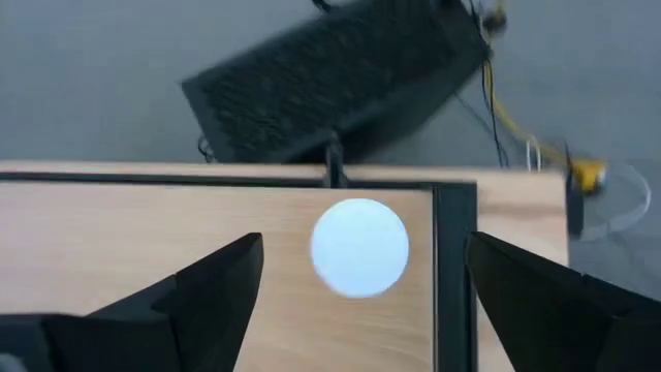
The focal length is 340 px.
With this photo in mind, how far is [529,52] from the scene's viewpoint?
0.601 meters

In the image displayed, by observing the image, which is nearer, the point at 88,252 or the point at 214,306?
the point at 214,306

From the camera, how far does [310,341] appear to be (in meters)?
0.208

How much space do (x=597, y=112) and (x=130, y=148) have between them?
2.774 feet

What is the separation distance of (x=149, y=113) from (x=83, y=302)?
0.487m

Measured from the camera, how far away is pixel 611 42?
1.978ft

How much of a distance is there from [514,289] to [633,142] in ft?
2.334

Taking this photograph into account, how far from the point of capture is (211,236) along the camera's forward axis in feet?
0.698

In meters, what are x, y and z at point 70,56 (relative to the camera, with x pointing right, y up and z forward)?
(-0.491, 0.246, 0.619)

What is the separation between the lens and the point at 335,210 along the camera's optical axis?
0.152 metres

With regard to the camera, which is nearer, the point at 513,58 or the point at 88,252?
the point at 88,252

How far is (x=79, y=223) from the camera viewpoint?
213 millimetres

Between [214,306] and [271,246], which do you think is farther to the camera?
[271,246]

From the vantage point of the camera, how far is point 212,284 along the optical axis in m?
0.072

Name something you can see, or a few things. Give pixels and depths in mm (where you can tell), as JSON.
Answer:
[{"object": "cap", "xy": [359, 248], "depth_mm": 149}, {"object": "dark box", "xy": [331, 76]}]

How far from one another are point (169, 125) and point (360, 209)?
22.34 inches

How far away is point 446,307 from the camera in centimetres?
21.0

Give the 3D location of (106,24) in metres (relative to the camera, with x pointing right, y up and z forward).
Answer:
(-0.427, 0.309, 0.625)
